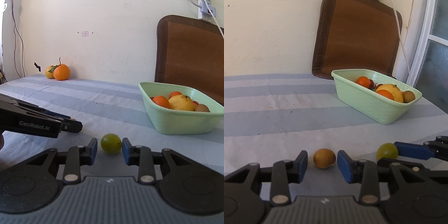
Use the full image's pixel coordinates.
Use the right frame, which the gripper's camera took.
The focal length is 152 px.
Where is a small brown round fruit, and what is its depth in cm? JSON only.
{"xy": [324, 158], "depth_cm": 15.2}
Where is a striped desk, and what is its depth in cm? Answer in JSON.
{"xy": [239, 121], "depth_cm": 20.7}
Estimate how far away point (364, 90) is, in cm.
24.4
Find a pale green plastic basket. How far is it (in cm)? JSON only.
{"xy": [372, 105], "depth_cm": 25.5}
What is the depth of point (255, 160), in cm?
15.6
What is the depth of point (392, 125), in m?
0.266
